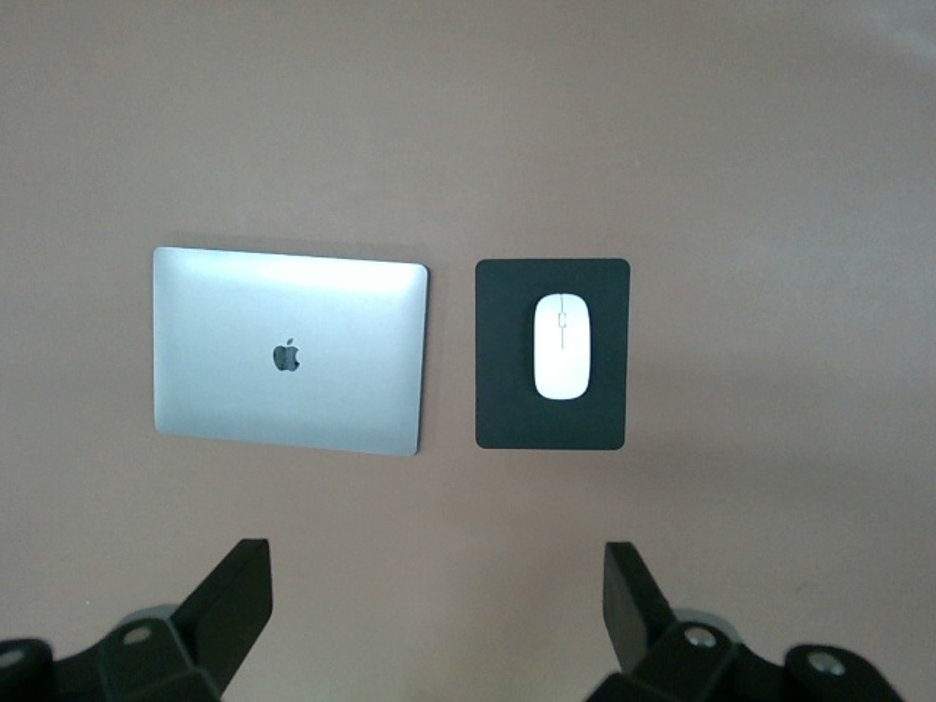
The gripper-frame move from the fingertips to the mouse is 10.0 centimeters to the right, 6.5 centimeters up and 42.7 centimeters forward.
